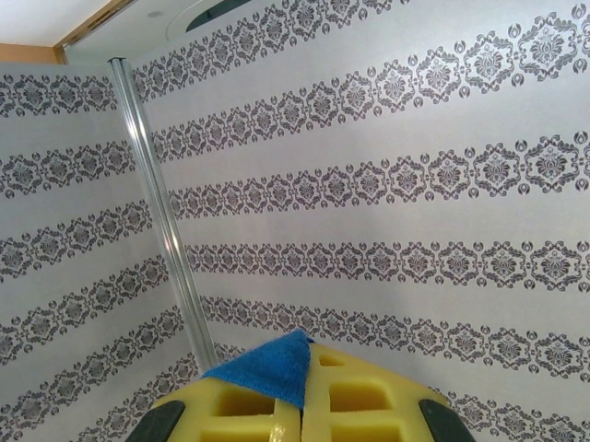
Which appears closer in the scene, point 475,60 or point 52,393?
point 475,60

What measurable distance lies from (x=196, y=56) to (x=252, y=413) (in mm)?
729

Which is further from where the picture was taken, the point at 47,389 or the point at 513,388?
the point at 47,389

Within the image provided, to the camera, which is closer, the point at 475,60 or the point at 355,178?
the point at 475,60

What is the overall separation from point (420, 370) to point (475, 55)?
50.0cm

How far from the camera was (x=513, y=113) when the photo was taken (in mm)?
445

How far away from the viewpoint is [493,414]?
0.579 metres

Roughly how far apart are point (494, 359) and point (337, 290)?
0.272 metres

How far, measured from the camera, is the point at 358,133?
1.844 ft

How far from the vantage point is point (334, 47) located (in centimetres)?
54.2

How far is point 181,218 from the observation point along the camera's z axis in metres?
0.851

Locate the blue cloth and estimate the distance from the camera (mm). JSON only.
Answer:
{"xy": [268, 368], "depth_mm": 76}

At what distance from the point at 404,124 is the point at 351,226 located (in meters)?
0.187

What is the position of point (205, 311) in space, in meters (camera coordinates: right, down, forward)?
(-0.228, 0.220, 0.916)

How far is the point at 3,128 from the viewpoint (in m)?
0.612

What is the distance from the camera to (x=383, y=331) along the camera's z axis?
648mm

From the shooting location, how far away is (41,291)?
2.156 feet

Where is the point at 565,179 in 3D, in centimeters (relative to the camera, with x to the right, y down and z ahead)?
(32.8, -5.6, 43.5)
